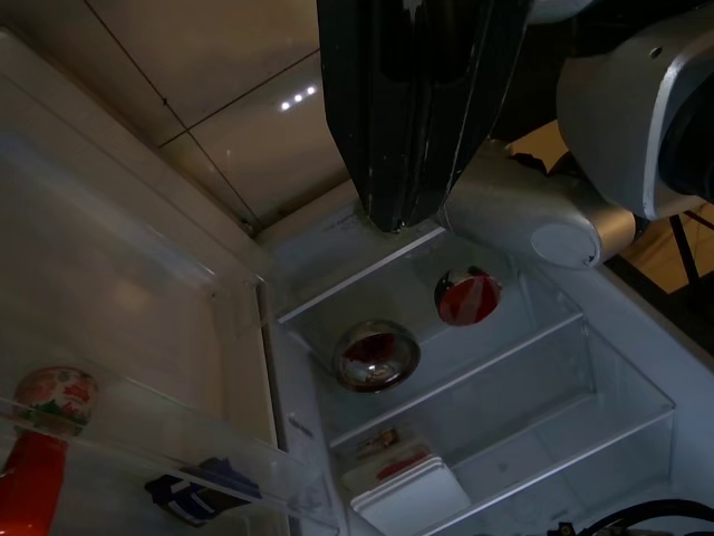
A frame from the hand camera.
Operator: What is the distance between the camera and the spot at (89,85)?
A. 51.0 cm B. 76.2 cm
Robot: B
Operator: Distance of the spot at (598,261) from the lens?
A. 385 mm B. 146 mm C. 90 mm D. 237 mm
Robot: A
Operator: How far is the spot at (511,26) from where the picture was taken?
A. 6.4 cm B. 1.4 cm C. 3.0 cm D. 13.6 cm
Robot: A
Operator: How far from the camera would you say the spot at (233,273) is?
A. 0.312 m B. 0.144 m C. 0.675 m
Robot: C
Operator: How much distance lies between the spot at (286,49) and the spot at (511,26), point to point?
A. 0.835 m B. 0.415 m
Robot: A
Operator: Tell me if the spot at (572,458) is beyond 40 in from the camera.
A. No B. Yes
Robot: A
